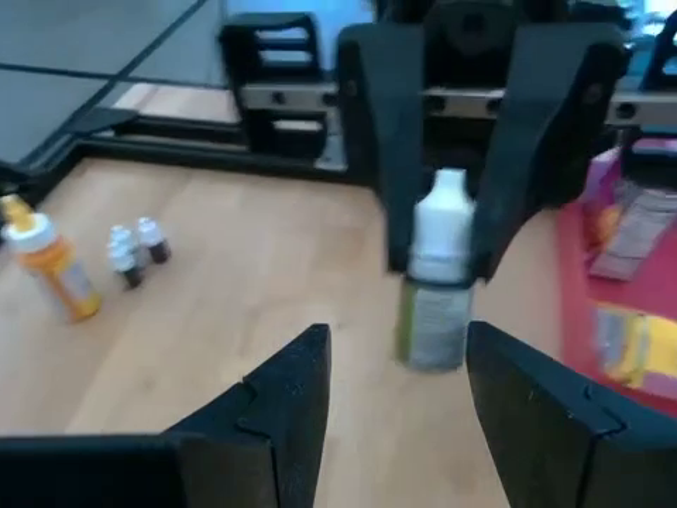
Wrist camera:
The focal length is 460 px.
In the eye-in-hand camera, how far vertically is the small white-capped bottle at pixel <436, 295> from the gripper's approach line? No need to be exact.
1 centimetre up.
